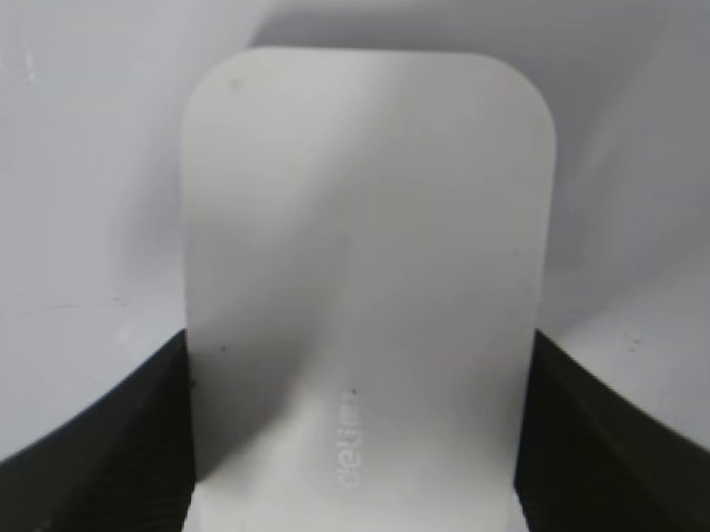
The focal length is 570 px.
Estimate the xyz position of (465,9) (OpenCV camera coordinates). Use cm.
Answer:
(2.2, -5.0, 11.0)

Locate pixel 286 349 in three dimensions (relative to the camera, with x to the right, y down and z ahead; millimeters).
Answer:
(-12, 15, 103)

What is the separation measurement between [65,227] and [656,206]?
13.1 cm

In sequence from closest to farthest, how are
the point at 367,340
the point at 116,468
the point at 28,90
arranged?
the point at 116,468, the point at 367,340, the point at 28,90

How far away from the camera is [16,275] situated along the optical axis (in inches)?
5.42

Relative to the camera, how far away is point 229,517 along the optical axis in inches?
4.43

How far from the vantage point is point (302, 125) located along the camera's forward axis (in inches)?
3.62

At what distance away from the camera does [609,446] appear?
0.247 ft

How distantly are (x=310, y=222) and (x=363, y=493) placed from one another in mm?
52

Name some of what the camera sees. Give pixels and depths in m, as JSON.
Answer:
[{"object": "board", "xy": [77, 194], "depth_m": 0.129}, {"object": "eraser", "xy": [361, 288], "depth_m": 0.099}]

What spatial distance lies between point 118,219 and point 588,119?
0.10 m

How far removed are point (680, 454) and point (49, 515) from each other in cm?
7.4

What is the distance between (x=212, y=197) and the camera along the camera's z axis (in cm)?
9.7

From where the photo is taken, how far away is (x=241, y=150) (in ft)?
0.31

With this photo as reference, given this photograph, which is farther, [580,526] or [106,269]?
[106,269]

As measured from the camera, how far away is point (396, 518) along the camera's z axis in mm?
110

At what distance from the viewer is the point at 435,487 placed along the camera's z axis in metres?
0.11
